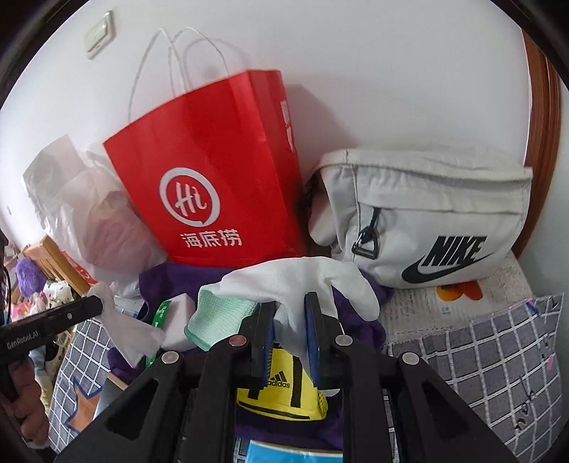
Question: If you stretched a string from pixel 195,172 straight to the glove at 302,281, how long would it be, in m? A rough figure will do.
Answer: 0.18

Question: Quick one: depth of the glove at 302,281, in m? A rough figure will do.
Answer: 0.12

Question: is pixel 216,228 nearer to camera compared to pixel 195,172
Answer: no

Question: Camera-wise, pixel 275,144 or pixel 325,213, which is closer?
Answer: pixel 275,144

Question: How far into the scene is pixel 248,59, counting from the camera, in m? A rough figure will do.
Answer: 0.22

